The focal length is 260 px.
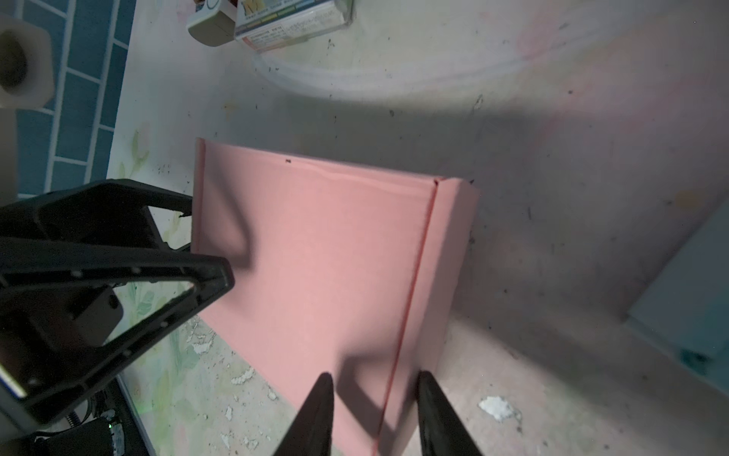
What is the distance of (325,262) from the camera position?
9.9 cm

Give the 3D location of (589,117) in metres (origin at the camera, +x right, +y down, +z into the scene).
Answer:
(0.090, -0.047, 0.107)

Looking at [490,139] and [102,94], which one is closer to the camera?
[490,139]

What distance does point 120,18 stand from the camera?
401mm

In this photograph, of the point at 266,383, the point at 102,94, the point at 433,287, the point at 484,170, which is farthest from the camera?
the point at 102,94

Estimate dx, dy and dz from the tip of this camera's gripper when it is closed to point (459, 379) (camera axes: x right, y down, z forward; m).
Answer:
(0.046, 0.016, 0.036)

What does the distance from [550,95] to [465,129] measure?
3.7cm

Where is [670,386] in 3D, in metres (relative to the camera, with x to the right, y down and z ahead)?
(0.109, 0.050, 0.093)

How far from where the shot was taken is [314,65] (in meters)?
0.185

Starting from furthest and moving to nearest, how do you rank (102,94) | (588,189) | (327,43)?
1. (102,94)
2. (327,43)
3. (588,189)

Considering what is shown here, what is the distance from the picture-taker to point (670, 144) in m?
0.095

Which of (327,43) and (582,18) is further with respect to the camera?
(327,43)

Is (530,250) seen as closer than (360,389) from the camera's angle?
No

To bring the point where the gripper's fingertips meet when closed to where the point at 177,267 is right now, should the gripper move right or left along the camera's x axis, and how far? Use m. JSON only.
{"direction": "left", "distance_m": 0.081}

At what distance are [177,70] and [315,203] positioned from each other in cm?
32.0

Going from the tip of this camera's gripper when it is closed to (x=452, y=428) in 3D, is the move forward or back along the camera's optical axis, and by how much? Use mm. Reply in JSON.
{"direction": "back", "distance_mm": 27}

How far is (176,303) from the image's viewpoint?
0.366 ft

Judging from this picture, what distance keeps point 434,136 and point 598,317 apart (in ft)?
0.346

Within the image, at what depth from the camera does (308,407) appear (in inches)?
3.00

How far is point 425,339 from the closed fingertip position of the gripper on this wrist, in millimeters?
28

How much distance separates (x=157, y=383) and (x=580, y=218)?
1.397 feet

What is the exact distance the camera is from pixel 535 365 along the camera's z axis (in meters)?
0.114

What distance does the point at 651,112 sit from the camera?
97mm

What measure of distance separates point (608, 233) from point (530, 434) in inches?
3.46

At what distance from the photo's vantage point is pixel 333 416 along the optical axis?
0.325 feet

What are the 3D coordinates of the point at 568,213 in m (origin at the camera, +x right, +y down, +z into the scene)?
(0.084, -0.010, 0.109)

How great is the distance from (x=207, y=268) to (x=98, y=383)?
0.182 ft
